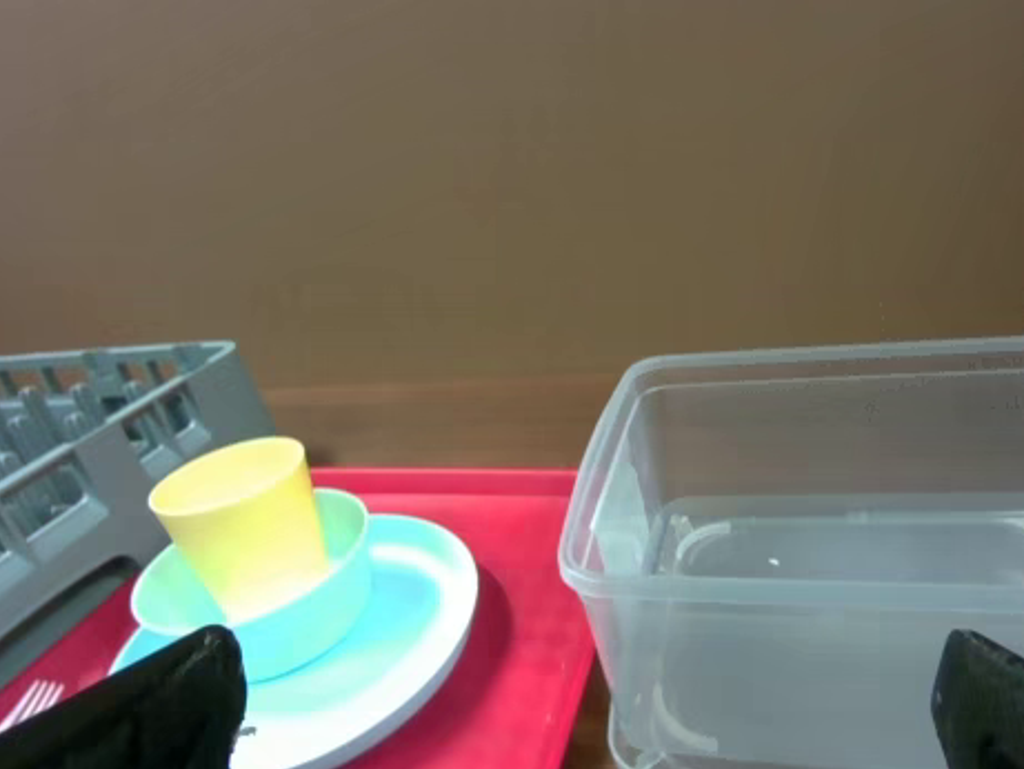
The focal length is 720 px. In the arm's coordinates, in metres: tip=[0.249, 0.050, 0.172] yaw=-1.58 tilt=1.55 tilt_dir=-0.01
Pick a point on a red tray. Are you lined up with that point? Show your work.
Red tray: pixel (478, 745)
Where the gripper would land if it went straight down: below the image
Gap right in the image ~ -0.074 m
Gap up in the image ~ 0.138 m
Image right, in the arm's axes = (cos(yaw), sin(yaw)) = (cos(-1.58), sin(-1.58)) = (-0.009, -1.000)
Image up, in the arm's axes = (-sin(yaw), cos(yaw)) = (1.000, -0.009)
Move = gap right * image right + gap up * image up = -0.074 * (-0.009, -1.000) + 0.138 * (1.000, -0.009) = (0.139, 0.073) m
New position = tip + move = (0.249, 0.050) + (0.139, 0.073) = (0.388, 0.123) m
Length of the move = sqrt(0.139**2 + 0.073**2) = 0.157 m
Lined up (within 0.02 m)? 0.157 >= 0.02, so no
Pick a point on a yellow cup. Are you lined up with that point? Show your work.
Yellow cup: pixel (232, 503)
Where the gripper would land if it went straight down: below the image
Gap right in the image ~ -0.182 m
Gap up in the image ~ 0.206 m
Image right, in the arm's axes = (cos(yaw), sin(yaw)) = (cos(-1.58), sin(-1.58)) = (-0.009, -1.000)
Image up, in the arm's axes = (-sin(yaw), cos(yaw)) = (1.000, -0.009)
Move = gap right * image right + gap up * image up = -0.182 * (-0.009, -1.000) + 0.206 * (1.000, -0.009) = (0.208, 0.180) m
New position = tip + move = (0.249, 0.050) + (0.208, 0.180) = (0.457, 0.230) m
Length of the move = sqrt(0.208**2 + 0.180**2) = 0.275 m
Lined up (within 0.02 m)? 0.275 >= 0.02, so no
